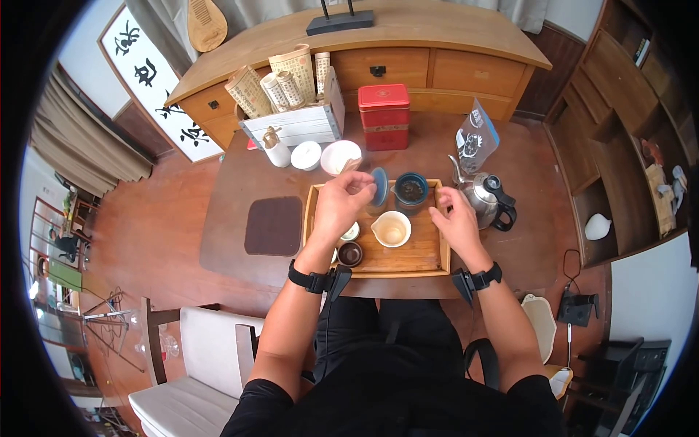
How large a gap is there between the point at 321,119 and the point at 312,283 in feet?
1.461

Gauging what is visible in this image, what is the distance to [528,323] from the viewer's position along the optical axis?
0.290m

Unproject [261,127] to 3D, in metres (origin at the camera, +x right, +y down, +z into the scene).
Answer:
(-0.311, -0.267, 0.590)

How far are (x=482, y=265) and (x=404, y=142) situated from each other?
41.5cm

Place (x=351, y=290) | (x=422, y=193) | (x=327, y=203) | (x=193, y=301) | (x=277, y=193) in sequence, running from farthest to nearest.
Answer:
(x=193, y=301)
(x=277, y=193)
(x=351, y=290)
(x=422, y=193)
(x=327, y=203)

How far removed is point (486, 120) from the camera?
45.4cm

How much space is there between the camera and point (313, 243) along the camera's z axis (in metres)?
0.343

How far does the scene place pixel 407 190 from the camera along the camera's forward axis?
0.508m

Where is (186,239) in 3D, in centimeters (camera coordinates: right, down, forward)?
(-141.2, 18.8, 136.6)

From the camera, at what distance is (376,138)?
0.614 metres

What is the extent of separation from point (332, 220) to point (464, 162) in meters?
0.450

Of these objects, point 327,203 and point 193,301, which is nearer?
point 327,203

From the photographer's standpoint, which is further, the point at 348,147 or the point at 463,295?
the point at 348,147

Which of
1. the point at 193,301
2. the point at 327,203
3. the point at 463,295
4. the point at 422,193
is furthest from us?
the point at 193,301

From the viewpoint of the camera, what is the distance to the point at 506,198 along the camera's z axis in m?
0.422

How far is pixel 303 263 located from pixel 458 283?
30.1 centimetres

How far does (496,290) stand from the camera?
343 mm

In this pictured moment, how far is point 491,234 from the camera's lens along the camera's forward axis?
53.8 cm

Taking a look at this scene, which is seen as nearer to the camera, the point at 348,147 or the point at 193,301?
the point at 348,147

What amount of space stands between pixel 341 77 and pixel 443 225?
2.149 ft

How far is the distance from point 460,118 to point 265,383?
0.815 meters

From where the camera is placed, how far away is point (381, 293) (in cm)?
55.4

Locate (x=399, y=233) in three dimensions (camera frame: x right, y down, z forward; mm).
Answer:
(86, 44, 548)
